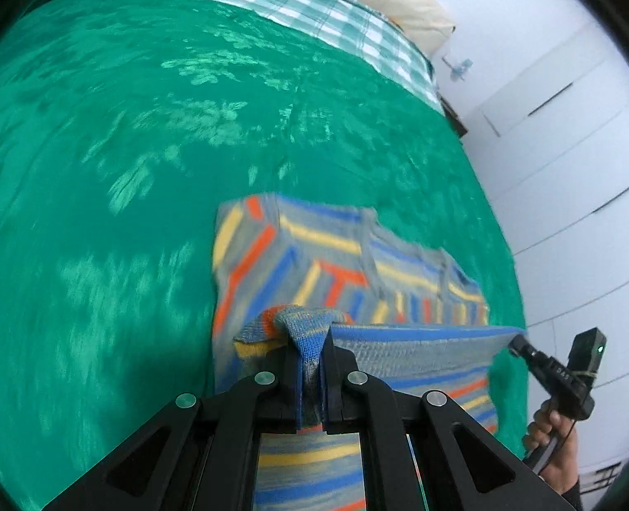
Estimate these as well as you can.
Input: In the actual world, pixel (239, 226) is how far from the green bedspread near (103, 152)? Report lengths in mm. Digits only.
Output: 134
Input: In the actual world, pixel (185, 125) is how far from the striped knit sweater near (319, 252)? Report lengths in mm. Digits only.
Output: 168
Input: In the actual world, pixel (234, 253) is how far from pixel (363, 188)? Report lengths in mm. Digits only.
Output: 178
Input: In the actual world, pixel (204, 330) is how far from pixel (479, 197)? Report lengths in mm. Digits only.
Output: 700
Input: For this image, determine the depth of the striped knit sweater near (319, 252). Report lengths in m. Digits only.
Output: 0.207
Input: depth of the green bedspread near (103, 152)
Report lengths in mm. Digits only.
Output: 137
